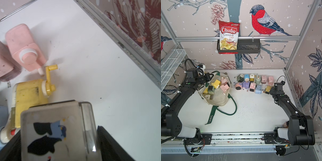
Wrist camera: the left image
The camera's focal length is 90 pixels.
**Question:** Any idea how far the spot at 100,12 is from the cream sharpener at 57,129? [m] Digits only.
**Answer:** 0.396

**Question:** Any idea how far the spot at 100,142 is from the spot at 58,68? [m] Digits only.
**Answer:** 0.183

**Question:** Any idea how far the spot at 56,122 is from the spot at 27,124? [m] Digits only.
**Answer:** 0.023

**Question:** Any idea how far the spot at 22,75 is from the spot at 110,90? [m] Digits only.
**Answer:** 0.220

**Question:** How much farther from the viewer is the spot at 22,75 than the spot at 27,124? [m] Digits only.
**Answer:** 0.152

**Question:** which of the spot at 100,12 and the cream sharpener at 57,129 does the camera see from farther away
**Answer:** spot at 100,12

